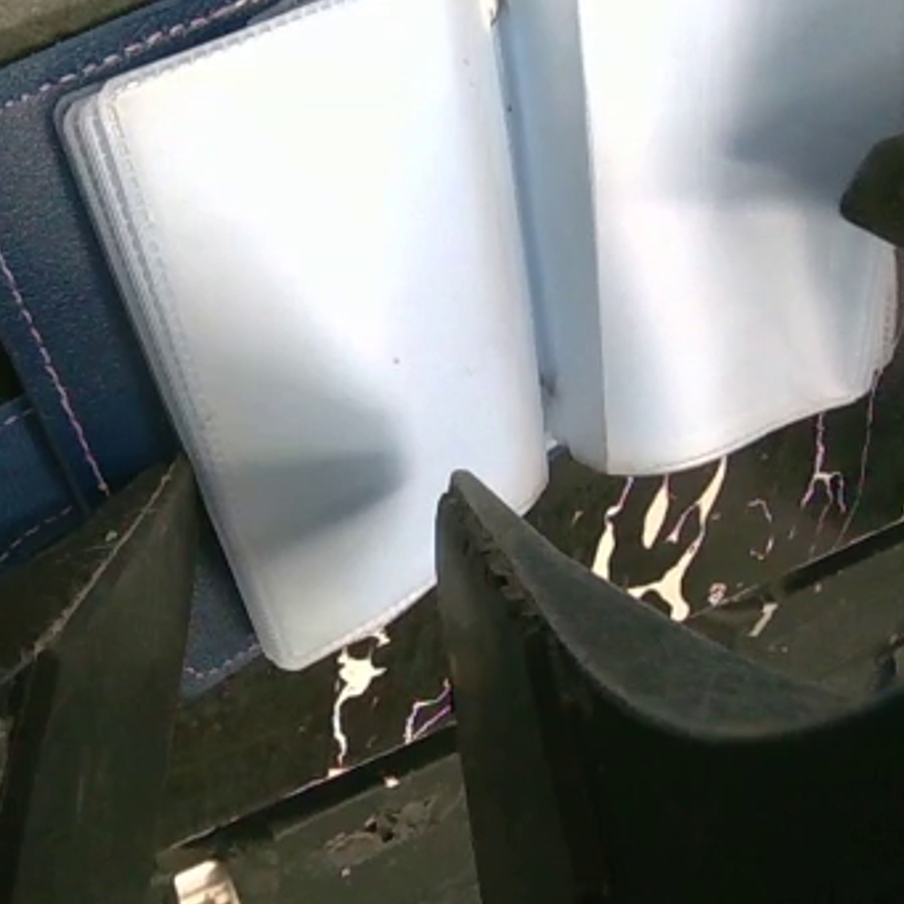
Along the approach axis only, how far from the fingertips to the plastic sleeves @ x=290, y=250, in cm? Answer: 1.5
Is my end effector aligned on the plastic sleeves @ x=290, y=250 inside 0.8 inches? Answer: no
